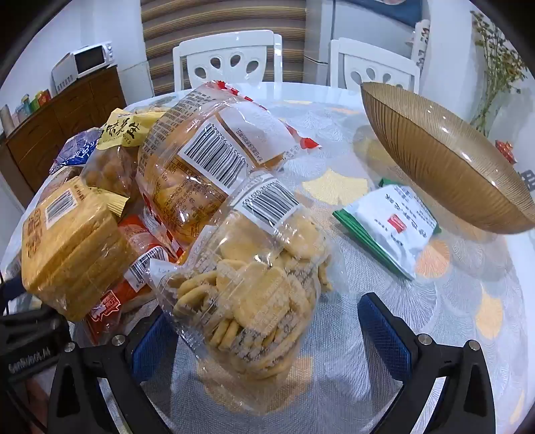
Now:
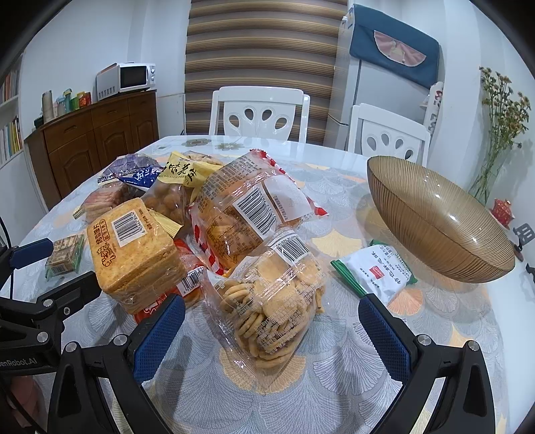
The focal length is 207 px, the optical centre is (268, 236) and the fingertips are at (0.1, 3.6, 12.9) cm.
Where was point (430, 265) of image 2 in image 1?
[451, 210]
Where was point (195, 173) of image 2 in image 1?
[137, 128]
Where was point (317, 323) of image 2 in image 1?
[324, 307]
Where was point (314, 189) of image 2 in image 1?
[298, 125]
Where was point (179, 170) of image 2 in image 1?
[118, 129]
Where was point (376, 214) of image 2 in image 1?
[378, 147]
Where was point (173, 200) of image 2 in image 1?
[112, 168]
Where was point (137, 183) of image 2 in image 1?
[82, 161]
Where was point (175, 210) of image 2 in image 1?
[117, 180]
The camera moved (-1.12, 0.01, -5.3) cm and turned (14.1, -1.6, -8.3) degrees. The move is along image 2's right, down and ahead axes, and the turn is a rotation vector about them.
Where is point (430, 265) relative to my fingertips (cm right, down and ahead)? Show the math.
In image 1: (451, 210)
Lens distortion: too large to triangulate
Depth by eye ≈ 16.9 cm
Right of the camera ≈ 17.2 cm
Down from the camera ≈ 3.1 cm
From the fingertips = (right, down, depth) - fingertips = (17.2, 3.1, 16.9) - (0.1, 3.6, 12.9) = (17.1, -0.5, 4.0) cm
Would the fingertips close on that exact spot? no
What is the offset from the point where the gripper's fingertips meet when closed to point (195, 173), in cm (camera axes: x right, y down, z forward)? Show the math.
In image 1: (137, 128)
Lens distortion: too large to triangulate
Depth by eye ≈ 18.2 cm
Right of the camera ≈ -7.0 cm
Down from the camera ≈ -6.0 cm
From the fingertips = (right, down, depth) - fingertips = (-7.0, -6.0, 18.2) - (0.1, 3.6, 12.9) = (-7.1, -9.6, 5.3) cm
Would the fingertips close on that exact spot? no
